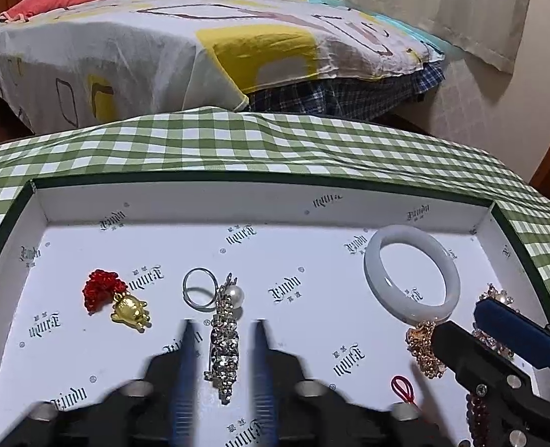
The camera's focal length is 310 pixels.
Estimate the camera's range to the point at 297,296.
15.5 centimeters.
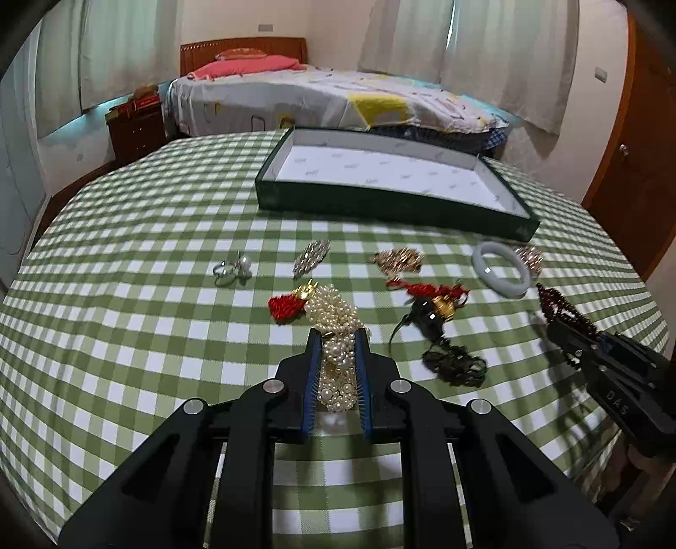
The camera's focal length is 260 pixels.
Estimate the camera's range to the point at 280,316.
16.4 centimeters.
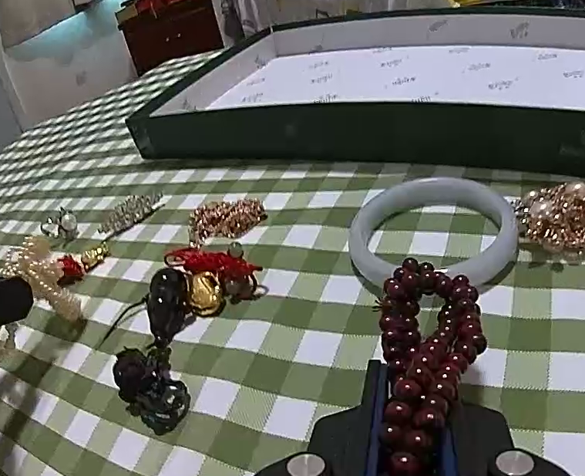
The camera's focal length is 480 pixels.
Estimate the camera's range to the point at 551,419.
11.2 centimeters.
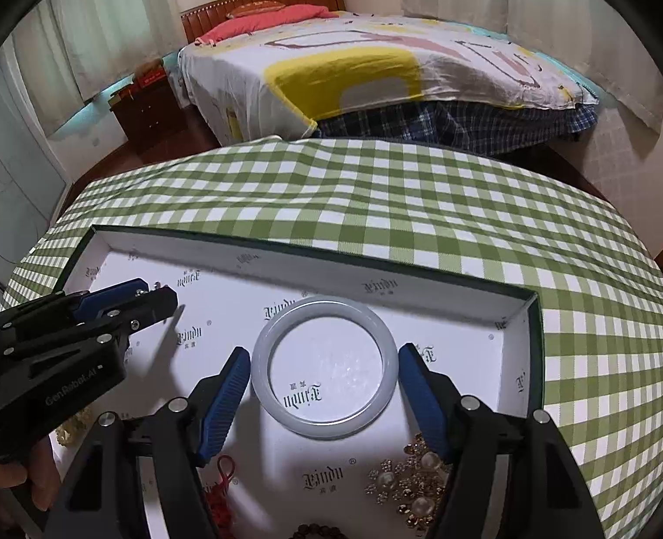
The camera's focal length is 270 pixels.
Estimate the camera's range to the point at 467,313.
12.4 centimeters.
